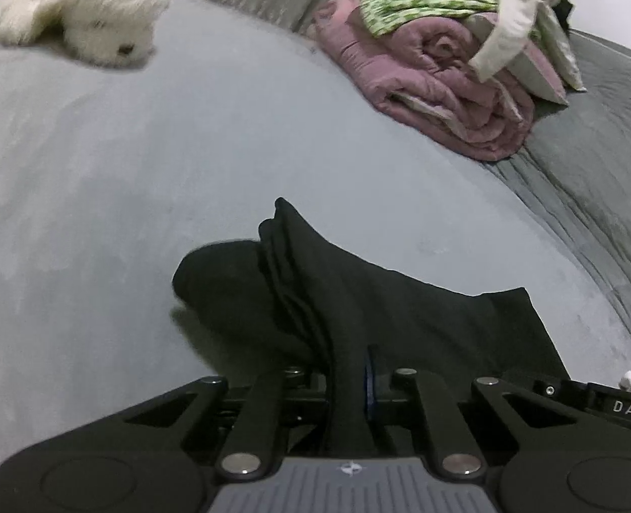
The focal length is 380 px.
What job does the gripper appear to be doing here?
Handling or folding a black cloth
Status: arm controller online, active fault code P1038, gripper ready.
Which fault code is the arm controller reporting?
P1038
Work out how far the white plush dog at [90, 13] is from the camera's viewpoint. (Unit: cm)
29.4cm
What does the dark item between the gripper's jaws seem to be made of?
It seems to be made of soft black fabric.
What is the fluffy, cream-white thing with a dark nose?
A plush toy animal
